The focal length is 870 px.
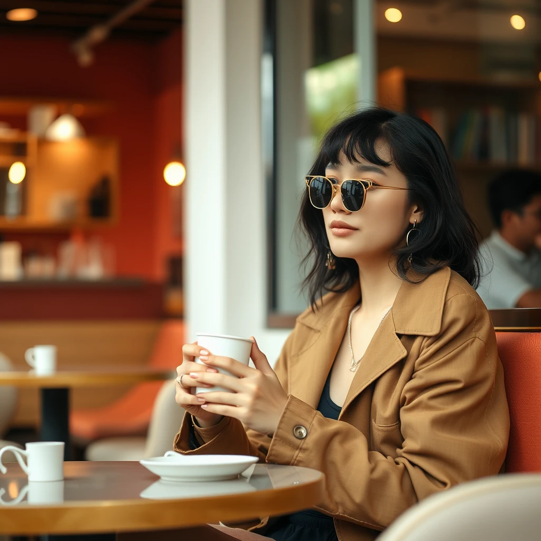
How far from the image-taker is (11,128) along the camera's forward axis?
8484 millimetres

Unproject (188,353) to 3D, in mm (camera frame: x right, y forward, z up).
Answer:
(-135, 1439, -137)

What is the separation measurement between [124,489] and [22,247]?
25.0ft

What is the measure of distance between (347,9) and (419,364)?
101 inches

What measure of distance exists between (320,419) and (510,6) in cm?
466

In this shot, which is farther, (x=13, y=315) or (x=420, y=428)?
(x=13, y=315)

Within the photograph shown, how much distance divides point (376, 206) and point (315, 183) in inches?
5.6

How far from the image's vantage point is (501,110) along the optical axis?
5703mm

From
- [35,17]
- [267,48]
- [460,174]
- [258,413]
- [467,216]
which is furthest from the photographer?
[35,17]

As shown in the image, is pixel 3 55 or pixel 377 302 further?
pixel 3 55

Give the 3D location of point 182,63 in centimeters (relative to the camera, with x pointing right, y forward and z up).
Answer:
(-80, 781, 186)

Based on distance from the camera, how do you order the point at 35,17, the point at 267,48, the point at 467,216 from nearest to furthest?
the point at 467,216 < the point at 267,48 < the point at 35,17

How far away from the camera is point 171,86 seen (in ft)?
26.8

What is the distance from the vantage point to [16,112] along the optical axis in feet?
27.7

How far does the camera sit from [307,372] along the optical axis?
1.79 meters

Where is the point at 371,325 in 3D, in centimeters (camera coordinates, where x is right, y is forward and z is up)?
(21, 178, -11)

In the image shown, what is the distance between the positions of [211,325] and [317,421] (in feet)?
9.12

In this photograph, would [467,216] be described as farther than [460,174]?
No

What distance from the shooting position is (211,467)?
1.23 meters

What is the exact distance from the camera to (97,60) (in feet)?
28.1

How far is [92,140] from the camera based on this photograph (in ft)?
28.0

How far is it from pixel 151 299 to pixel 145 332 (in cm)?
37

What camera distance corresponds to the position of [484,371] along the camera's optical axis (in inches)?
58.7
